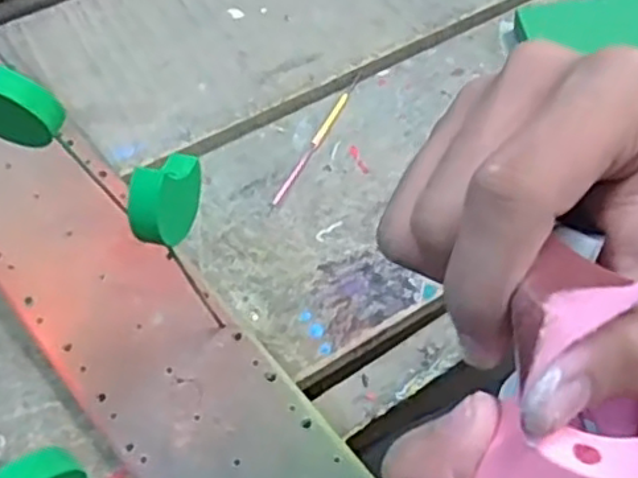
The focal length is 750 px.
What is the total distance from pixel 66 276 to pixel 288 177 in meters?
0.142

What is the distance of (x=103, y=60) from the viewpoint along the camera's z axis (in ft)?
1.890

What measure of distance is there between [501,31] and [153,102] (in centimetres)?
25.6

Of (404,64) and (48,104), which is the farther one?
(404,64)

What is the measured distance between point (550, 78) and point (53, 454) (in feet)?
0.731

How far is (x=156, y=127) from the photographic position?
0.536 metres

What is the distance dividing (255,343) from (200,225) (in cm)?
10.0

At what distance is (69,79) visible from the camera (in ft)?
1.866

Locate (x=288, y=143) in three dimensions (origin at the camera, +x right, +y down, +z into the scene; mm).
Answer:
(-18, -65, 522)

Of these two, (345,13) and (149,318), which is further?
(345,13)

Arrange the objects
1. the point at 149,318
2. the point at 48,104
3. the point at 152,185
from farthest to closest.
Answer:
the point at 149,318 > the point at 48,104 > the point at 152,185

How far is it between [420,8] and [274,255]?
23.3 centimetres

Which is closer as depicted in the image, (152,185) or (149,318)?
(152,185)

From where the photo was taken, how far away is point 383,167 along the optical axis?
50.2 cm

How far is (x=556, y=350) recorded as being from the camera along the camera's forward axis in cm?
13.4

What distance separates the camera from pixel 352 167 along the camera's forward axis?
504mm

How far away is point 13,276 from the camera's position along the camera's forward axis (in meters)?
0.467

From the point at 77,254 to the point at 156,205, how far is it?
171 mm

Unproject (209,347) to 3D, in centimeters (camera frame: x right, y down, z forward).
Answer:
(-5.6, 5.9, 43.3)

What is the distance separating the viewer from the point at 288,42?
56.5 cm

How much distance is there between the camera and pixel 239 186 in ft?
1.668

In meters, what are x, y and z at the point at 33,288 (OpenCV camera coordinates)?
(-0.154, 0.027, 0.461)

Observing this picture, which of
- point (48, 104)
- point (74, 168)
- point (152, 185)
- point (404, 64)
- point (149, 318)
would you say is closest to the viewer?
point (152, 185)
